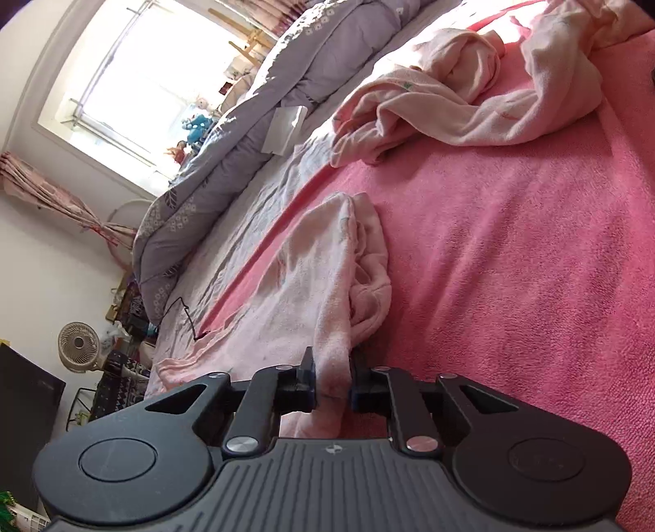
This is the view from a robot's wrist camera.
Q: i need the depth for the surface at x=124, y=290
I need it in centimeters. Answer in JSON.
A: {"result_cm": 188}
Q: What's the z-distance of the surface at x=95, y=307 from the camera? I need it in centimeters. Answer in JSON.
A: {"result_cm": 184}
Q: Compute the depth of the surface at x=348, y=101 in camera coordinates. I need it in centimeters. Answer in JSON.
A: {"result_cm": 33}
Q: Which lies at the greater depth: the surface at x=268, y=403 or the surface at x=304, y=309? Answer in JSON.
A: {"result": "surface at x=304, y=309"}
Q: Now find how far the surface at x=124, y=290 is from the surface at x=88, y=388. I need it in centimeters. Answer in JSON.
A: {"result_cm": 80}
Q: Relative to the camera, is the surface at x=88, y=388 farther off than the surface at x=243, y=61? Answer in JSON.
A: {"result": false}
